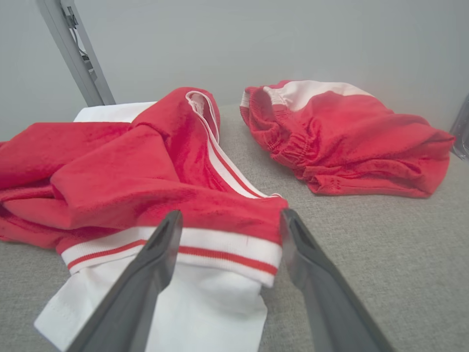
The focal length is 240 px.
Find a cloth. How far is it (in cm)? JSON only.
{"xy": [361, 149], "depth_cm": 19.5}
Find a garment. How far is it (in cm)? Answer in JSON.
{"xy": [72, 189], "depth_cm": 14.2}
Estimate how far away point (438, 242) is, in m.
0.158
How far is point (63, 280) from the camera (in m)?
0.150
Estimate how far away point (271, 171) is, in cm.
22.0
